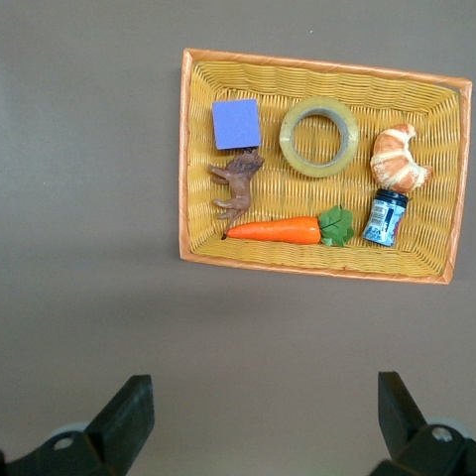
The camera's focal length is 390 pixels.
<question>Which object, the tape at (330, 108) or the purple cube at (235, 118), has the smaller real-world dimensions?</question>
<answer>the purple cube</answer>
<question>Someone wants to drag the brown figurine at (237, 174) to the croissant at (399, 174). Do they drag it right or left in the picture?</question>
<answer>right</answer>
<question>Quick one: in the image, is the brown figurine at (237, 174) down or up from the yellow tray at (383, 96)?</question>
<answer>down</answer>
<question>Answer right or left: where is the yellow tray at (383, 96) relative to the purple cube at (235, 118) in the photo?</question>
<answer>right</answer>
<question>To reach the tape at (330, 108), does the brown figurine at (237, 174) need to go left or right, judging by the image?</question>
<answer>right</answer>
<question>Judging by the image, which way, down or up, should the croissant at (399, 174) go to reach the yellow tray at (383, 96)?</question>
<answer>up</answer>
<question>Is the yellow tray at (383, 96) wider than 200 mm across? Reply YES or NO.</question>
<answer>YES</answer>
